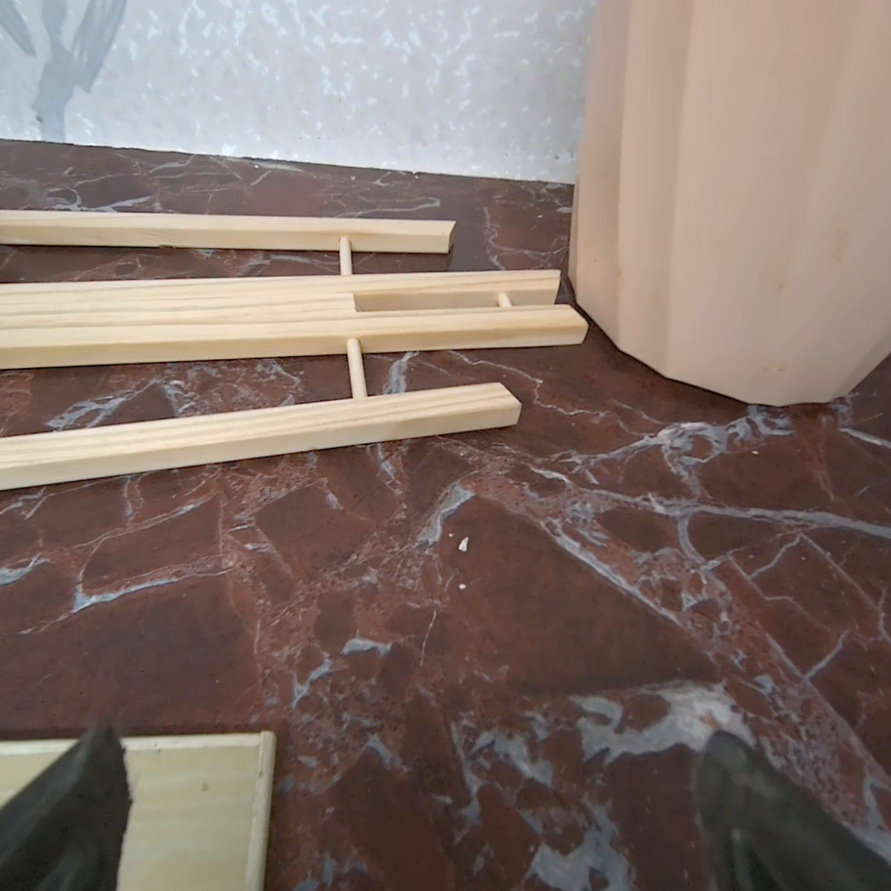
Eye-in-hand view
If the end effector wanted to touch the thin dowel at <354, 346>, how should it shift along each of its own axes, in centimeters? Leave out the unit. Positive means left and up and forward. -> 2.6, 0.2, 18.5
